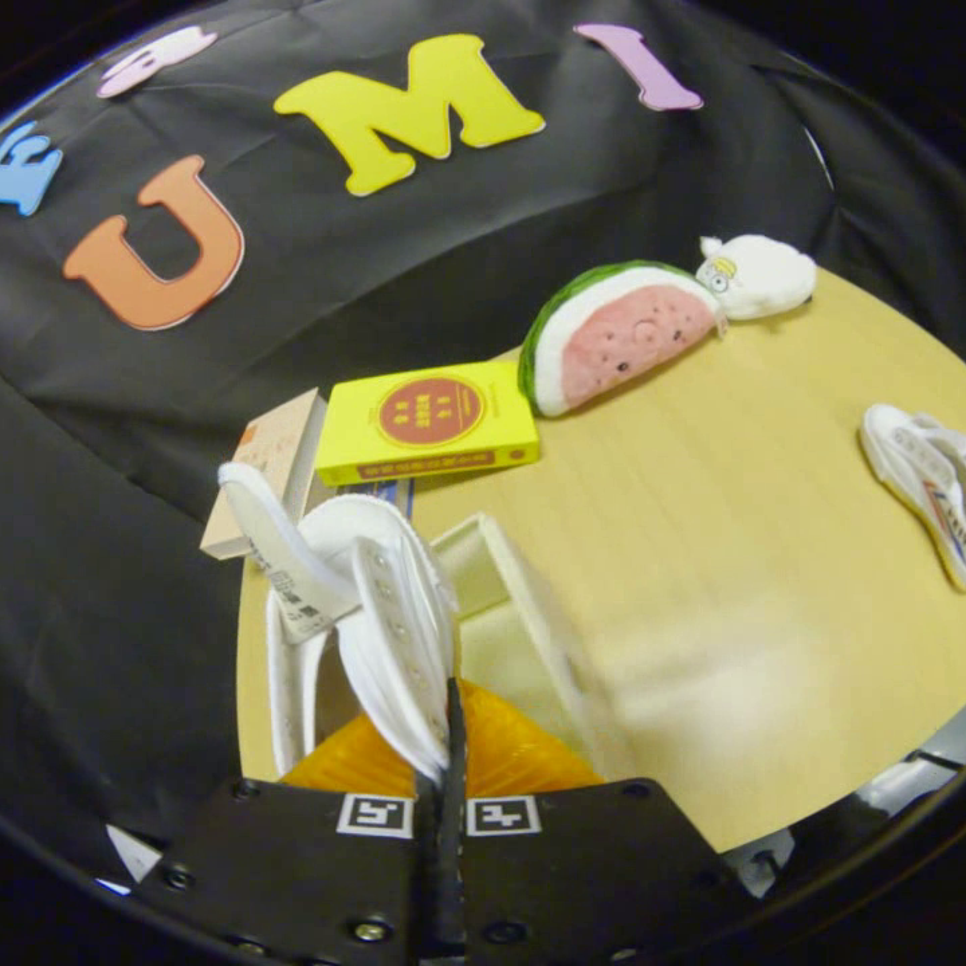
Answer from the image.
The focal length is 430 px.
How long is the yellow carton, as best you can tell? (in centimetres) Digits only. 26
